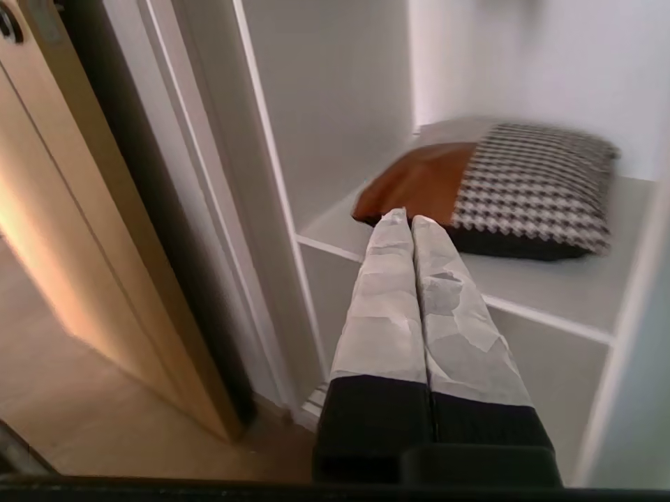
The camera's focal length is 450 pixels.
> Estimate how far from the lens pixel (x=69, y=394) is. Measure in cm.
143.0cm
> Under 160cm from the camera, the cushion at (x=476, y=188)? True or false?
true
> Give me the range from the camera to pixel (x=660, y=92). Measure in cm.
74.6cm
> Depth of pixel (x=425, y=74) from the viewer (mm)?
1015mm
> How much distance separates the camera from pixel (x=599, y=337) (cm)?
58.4cm
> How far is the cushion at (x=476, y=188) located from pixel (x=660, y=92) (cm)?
38.5cm
